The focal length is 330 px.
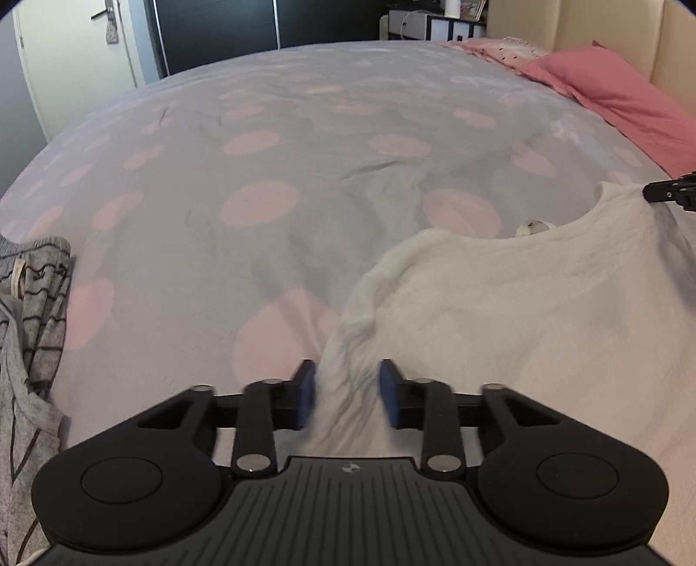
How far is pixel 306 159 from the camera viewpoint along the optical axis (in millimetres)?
324

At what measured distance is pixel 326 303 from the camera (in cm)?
19.9

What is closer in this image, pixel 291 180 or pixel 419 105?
pixel 291 180

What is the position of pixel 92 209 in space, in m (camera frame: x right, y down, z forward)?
(-0.317, -0.100, 0.299)

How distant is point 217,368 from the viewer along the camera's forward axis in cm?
17.0

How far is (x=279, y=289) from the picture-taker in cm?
20.7

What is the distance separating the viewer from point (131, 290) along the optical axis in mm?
210

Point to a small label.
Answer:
(534,227)

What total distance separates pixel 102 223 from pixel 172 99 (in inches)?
20.88

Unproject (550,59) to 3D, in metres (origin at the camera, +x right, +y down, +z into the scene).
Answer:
(0.590, -0.680, 0.635)

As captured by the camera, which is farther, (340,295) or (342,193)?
(342,193)

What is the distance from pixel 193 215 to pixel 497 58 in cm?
111.0

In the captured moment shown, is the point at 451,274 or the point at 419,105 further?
the point at 419,105

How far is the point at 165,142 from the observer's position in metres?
0.40

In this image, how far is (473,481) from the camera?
2.15 inches

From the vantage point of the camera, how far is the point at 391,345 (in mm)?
161

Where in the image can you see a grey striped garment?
(35, 314)

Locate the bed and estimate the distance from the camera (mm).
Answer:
(305,153), 336 mm

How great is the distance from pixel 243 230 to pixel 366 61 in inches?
29.36

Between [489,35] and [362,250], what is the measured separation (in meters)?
1.70
